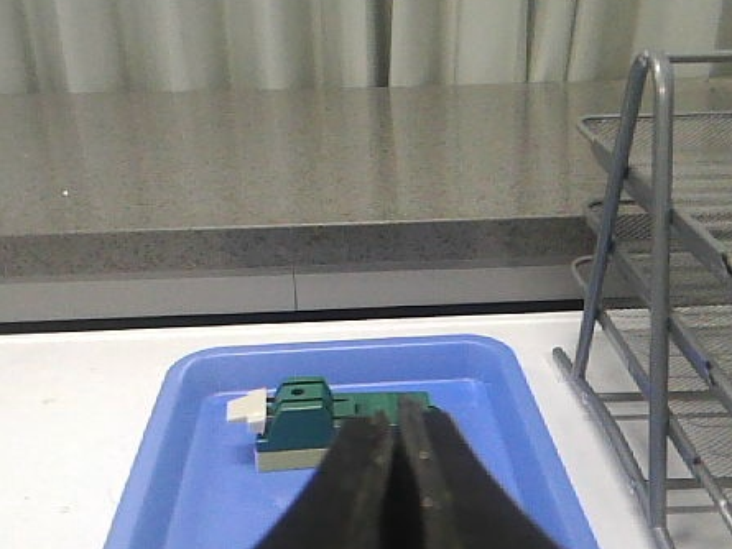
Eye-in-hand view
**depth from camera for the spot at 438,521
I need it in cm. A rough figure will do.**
Measured from the camera, the spot at 438,521 is 8 cm away.

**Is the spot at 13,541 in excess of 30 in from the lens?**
No

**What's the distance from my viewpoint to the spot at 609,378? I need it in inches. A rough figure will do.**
The camera is separated from the spot at 609,378 by 25 in.

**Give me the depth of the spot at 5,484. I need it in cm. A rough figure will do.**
The range from the camera to the spot at 5,484 is 55 cm.

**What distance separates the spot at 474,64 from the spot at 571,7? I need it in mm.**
The distance from the spot at 474,64 to the spot at 571,7 is 166 mm.

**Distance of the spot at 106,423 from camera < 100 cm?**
Yes

